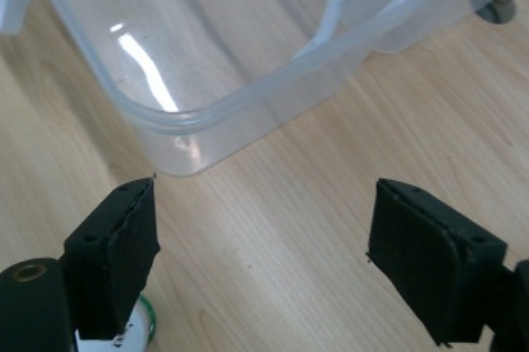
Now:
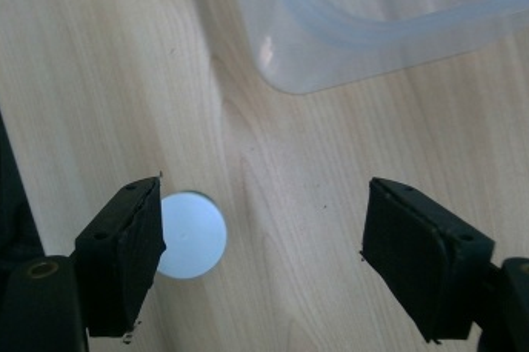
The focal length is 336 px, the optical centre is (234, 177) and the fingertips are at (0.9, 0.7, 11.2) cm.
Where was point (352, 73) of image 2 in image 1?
[236, 143]
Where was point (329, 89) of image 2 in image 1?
[221, 162]
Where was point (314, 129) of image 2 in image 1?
[217, 200]
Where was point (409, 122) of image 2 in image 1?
[299, 168]
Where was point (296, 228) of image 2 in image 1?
[228, 295]
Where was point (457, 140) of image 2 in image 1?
[345, 171]
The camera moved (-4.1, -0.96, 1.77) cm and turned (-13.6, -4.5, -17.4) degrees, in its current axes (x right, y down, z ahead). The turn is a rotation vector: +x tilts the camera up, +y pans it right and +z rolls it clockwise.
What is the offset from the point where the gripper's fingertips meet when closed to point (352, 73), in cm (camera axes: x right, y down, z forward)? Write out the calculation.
Match in image 1: (236, 143)
Lens distortion: small
Without the rotation = (236, 143) rotated by (13.6, 4.5, 17.4) degrees = (286, 66)
Disparity in x = 286 - 352 = -66 px
Pixels from centre = 286 - 234 = 52 px
Depth = (focal length * move right - pixels from centre * move ahead) / disparity = (336 * (-4.1) - 52 * 1.77) / (-66) = (-1377.6 - 92.04) / (-66) = -1469.64 / (-66) = 22.3 cm
Right of the camera = (x - centre x) * depth / focal length = (352 - 234) * 22.3 / 336 = 7.8 cm
Down from the camera = (y - centre y) * depth / focal length = (73 - 177) * 22.3 / 336 = -6.9 cm
From the fingertips = (right, down, depth) - fingertips = (7.8, -6.9, 22.3) - (0.9, 0.7, 11.2) = (6.9, -7.6, 11.1) cm
Between the fingers? no
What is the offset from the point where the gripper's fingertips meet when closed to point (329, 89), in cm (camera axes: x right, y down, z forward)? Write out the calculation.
Match in image 1: (221, 162)
Lens distortion: small
Without the rotation = (221, 162) rotated by (13.6, 4.5, 17.4) degrees = (265, 82)
Disparity in x = 265 - 329 = -64 px
Pixels from centre = 265 - 234 = 31 px
Depth = (focal length * move right - pixels from centre * move ahead) / disparity = (336 * (-4.1) - 31 * 1.77) / (-64) = (-1377.6 - 54.87) / (-64) = -1432.47 / (-64) = 22.4 cm
Right of the camera = (x - centre x) * depth / focal length = (329 - 234) * 22.4 / 336 = 6.3 cm
Down from the camera = (y - centre y) * depth / focal length = (89 - 177) * 22.4 / 336 = -5.9 cm
From the fingertips = (right, down, depth) - fingertips = (6.3, -5.9, 22.4) - (0.9, 0.7, 11.2) = (5.4, -6.6, 11.2) cm
Between the fingers? no
